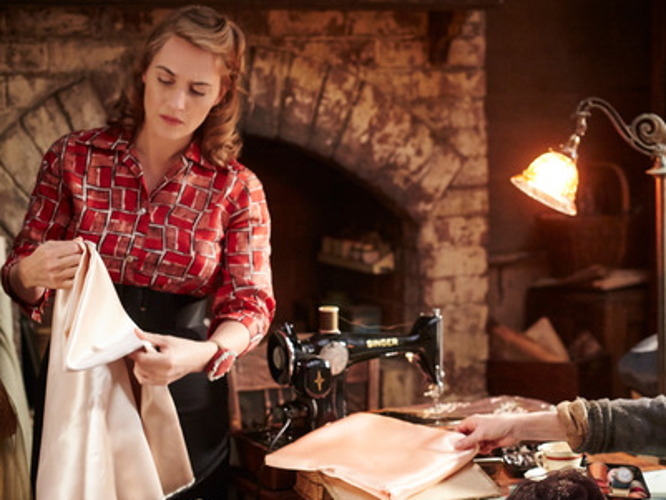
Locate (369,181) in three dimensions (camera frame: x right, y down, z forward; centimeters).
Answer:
(15, -28, 482)

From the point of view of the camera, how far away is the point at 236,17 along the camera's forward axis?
4.37 meters

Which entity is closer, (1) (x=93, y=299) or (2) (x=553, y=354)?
(1) (x=93, y=299)

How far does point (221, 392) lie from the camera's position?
2677mm

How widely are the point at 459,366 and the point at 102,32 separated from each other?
2.06 m

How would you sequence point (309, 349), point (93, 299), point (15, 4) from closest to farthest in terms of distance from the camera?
1. point (93, 299)
2. point (309, 349)
3. point (15, 4)

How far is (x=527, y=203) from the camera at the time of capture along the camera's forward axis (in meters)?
5.61

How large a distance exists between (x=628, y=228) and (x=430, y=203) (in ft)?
4.59

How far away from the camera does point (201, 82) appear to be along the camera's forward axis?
249 centimetres

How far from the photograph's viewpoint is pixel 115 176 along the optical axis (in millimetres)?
2526

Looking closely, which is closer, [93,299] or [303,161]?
[93,299]

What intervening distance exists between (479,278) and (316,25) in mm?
1320

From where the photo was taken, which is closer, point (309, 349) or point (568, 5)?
point (309, 349)

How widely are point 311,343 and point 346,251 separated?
8.20ft

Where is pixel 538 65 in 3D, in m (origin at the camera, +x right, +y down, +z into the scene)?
(0.97, -0.87, 5.56)

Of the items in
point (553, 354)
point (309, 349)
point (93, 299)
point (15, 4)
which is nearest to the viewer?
point (93, 299)

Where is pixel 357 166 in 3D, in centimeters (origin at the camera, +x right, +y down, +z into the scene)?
(10, -33, 476)

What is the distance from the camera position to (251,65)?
4410 millimetres

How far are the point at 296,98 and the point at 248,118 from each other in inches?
8.0

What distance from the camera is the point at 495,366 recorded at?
5129 mm

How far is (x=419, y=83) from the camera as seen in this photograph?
4.80 m

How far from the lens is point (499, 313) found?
18.2ft

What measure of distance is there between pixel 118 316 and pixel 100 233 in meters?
0.34
